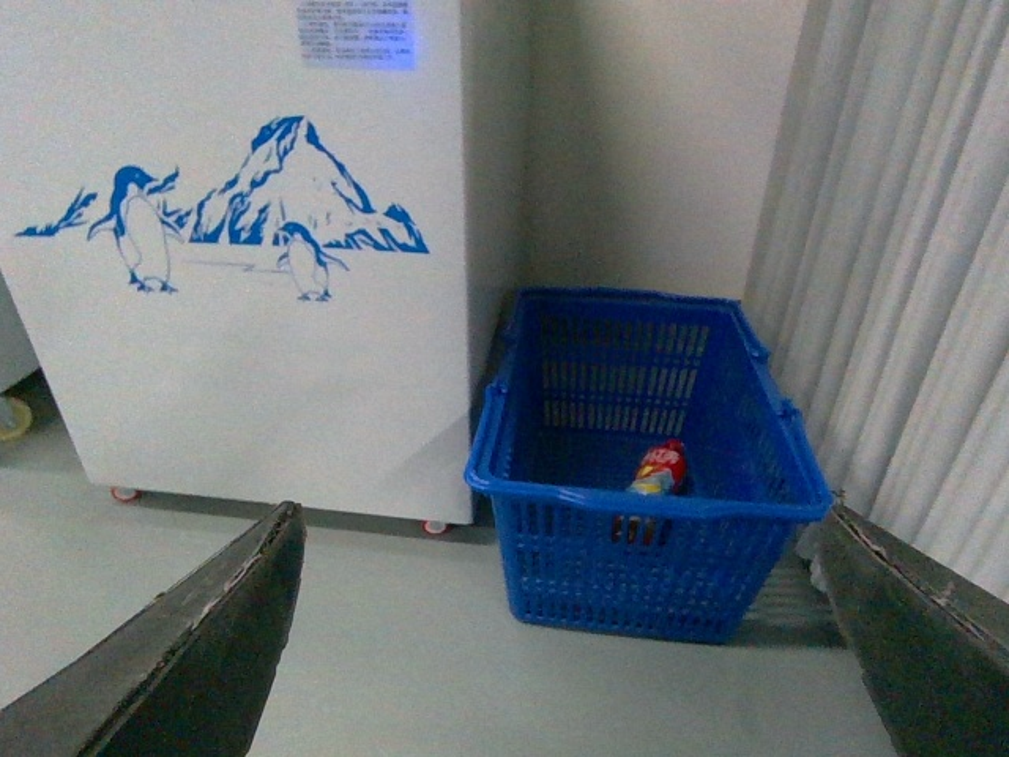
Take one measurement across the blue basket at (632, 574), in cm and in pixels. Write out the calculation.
Actual span ≈ 33.4 cm
Opposite edges: (474, 447), (825, 483)
Apparent span = √((825 - 474)² + (483 - 447)²) = 353 px
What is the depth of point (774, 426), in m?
0.665
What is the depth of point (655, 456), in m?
0.908
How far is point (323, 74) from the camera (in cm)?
55.2
